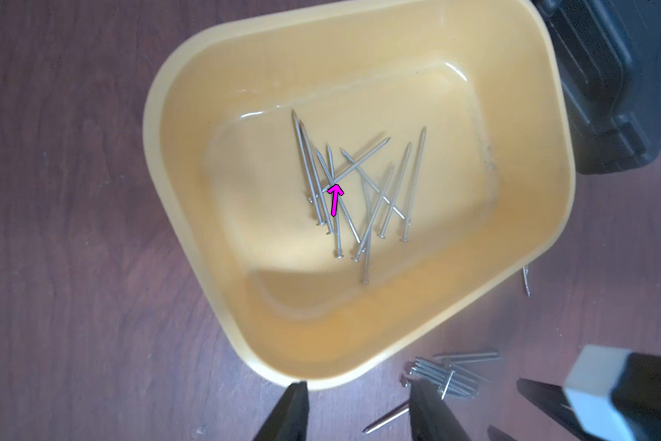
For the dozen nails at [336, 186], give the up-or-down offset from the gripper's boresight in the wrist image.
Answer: Go 0.025 m up.
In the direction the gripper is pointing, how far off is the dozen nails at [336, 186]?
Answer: 0.127 m in the pointing direction.
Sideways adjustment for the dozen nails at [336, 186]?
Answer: It comes to 0.018 m to the left.
